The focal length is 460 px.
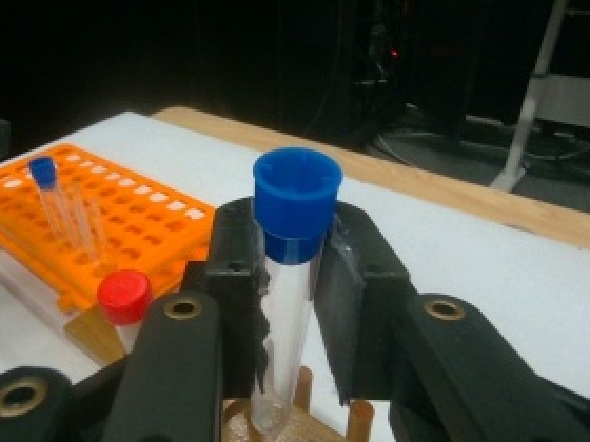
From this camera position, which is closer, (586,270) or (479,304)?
(479,304)

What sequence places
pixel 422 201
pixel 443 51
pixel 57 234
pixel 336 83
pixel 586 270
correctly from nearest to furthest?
pixel 57 234 < pixel 586 270 < pixel 422 201 < pixel 336 83 < pixel 443 51

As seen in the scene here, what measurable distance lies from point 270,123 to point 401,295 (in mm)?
1764

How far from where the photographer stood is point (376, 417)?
27.6cm

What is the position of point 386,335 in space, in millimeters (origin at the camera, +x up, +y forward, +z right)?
(-19, 77, 15)

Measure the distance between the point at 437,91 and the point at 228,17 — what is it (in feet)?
2.856

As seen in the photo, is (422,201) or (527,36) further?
(527,36)

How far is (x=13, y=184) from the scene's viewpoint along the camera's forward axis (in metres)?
0.409

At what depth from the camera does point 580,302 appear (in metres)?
0.359

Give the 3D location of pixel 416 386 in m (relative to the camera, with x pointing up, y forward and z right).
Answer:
(-0.025, 0.072, 0.018)

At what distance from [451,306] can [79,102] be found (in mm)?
1430

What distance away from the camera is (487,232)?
43.1 centimetres

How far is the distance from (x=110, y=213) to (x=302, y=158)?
328 mm

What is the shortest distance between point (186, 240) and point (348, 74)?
1433 millimetres

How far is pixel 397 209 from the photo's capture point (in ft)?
1.509

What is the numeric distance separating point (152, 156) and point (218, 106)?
1310 millimetres

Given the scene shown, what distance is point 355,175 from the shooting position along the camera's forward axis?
1.820 feet

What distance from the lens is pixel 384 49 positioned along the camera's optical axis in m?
2.070

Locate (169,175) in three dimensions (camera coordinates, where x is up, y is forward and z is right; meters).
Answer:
(0.052, 0.515, -0.145)

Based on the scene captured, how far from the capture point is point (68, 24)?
3.945 feet

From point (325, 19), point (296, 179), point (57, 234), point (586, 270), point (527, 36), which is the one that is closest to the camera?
point (296, 179)

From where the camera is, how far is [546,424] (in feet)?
0.167

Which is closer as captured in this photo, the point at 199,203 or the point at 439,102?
the point at 199,203
